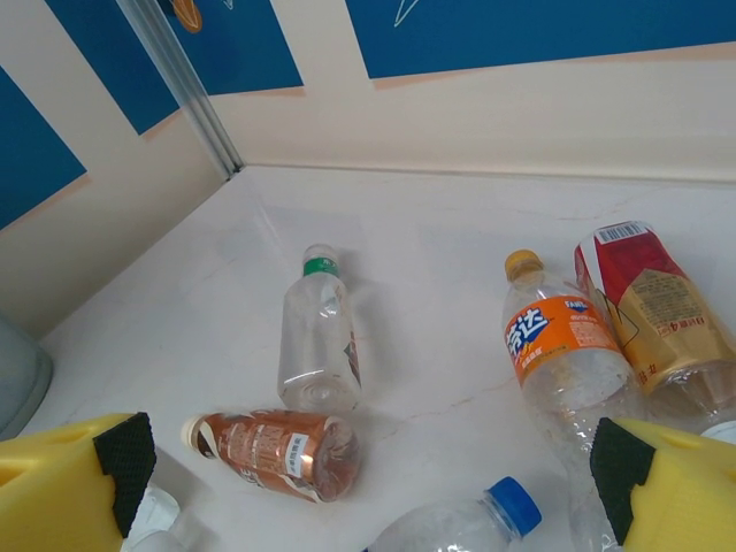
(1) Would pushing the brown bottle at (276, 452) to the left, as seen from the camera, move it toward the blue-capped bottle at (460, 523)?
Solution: no
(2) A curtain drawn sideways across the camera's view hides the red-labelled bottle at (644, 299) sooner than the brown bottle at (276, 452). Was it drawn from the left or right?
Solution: right
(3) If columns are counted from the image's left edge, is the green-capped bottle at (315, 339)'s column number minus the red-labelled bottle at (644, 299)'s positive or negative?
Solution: negative
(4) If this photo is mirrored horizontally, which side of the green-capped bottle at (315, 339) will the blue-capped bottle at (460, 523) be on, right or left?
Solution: left
